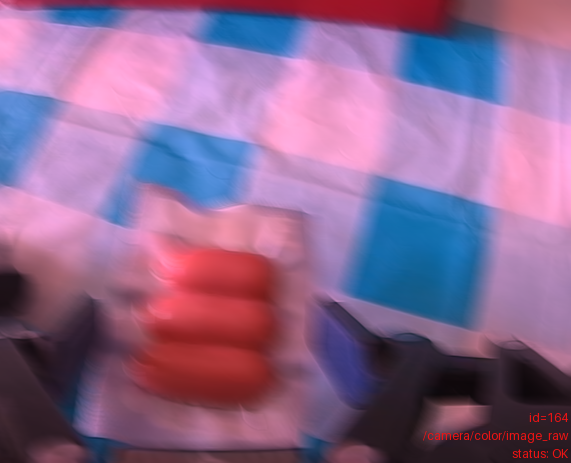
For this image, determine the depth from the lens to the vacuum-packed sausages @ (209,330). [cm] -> 13.8 cm.
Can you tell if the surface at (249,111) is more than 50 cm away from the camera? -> No.
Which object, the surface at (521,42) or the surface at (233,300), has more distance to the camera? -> The surface at (521,42).
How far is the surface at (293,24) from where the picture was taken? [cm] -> 25.4 cm.
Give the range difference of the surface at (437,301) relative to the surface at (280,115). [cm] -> -3.6 cm.
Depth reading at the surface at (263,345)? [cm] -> 14.0 cm.
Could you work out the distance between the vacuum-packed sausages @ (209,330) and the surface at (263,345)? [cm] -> 1.6 cm.
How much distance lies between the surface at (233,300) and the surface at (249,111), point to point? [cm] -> 11.8 cm.
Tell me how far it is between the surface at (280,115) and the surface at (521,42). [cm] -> 14.7 cm.
